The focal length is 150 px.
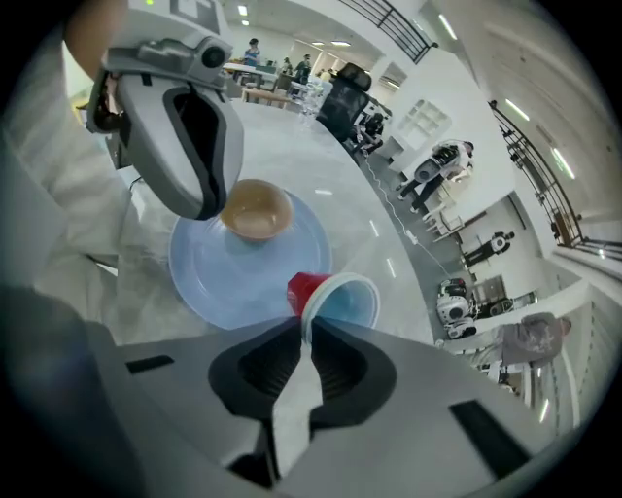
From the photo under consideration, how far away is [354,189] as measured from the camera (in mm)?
442

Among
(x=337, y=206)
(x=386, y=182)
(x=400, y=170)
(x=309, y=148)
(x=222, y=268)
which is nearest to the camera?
(x=222, y=268)

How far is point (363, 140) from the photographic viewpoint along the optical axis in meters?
1.201

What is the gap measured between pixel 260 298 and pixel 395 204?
2718 millimetres

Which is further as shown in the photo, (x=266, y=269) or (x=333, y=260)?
(x=333, y=260)

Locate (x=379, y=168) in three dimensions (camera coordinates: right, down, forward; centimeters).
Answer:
(152.3, -165.7, 277.8)

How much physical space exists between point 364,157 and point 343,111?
5.897 feet

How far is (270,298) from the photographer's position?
0.660 ft

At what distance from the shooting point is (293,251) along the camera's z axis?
0.250 metres

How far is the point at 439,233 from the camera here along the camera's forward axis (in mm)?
2701

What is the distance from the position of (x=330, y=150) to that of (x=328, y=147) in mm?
21

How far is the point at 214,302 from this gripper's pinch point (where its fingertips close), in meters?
0.134

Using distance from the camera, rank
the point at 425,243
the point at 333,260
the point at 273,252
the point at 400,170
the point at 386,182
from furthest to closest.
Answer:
the point at 400,170 > the point at 386,182 > the point at 425,243 > the point at 333,260 > the point at 273,252

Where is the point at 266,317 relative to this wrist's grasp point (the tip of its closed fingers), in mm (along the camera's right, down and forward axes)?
(-48, 41, 69)

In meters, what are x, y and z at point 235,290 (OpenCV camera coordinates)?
(-0.103, 0.063, 0.189)

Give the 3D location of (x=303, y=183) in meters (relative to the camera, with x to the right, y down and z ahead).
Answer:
(-0.014, -0.159, 0.357)

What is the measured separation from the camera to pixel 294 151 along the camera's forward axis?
0.414m

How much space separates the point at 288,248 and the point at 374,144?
4.658 feet

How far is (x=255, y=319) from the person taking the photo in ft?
0.556

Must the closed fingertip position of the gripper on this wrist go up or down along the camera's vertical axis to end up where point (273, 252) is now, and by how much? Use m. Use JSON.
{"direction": "up", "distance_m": 0.042}

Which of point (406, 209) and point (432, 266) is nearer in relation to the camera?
point (432, 266)

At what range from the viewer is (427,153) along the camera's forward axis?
2.590m

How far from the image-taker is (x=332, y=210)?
35.4 centimetres

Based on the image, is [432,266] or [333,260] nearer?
[333,260]

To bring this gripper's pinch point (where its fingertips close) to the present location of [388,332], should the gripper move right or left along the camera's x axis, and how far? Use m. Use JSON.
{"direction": "right", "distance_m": 0.175}

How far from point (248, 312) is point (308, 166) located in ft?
1.310

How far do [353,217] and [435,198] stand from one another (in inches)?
143.27
